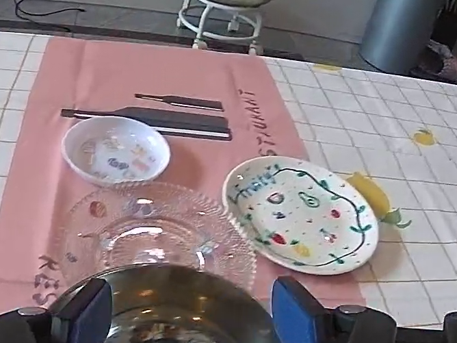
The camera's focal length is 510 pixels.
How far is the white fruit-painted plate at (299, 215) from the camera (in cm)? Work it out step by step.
True span ~ 14.2 cm
Edge pixels: (224, 184), (375, 247)
Span in the image = sqrt((375 - 224)**2 + (247 - 184)**2) = 164 px
Depth = focal length * true span / span in the image = 510 * 14.2 / 164 = 44.2 cm
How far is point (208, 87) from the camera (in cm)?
59.4
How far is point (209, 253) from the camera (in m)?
0.384
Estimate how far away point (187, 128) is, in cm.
51.7
